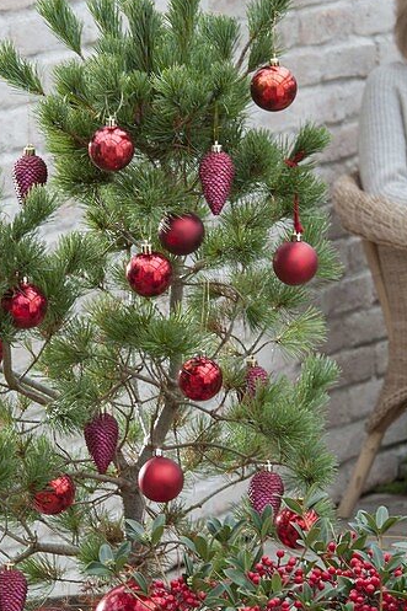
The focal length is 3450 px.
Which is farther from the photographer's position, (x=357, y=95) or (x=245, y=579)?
(x=357, y=95)

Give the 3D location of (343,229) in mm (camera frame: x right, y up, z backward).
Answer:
(357, 194, -8799)

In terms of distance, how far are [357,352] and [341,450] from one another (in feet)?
0.87

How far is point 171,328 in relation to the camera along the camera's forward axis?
4.50 m

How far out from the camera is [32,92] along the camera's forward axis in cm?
472

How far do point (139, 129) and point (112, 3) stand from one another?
0.21 metres

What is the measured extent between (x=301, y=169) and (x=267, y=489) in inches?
19.0

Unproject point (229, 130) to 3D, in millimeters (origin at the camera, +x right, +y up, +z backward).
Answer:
(35, 238, -4712)

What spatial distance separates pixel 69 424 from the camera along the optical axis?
467 cm

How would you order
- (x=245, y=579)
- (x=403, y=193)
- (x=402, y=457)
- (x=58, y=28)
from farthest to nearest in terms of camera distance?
1. (x=402, y=457)
2. (x=403, y=193)
3. (x=58, y=28)
4. (x=245, y=579)

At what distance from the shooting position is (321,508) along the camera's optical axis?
4.58 meters

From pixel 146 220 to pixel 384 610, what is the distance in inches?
33.3

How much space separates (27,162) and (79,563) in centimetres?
56

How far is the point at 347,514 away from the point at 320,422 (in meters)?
4.07

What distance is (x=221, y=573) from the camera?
4.05m

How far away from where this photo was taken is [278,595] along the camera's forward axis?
12.7 ft

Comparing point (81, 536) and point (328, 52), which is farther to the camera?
point (328, 52)

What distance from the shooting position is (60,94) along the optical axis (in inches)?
184

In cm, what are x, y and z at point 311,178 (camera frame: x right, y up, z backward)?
(15, 18, -484)

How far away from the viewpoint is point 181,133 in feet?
15.3

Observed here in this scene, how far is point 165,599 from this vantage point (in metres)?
4.05

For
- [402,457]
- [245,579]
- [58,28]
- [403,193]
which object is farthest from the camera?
[402,457]

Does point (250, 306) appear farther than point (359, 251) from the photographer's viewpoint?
No
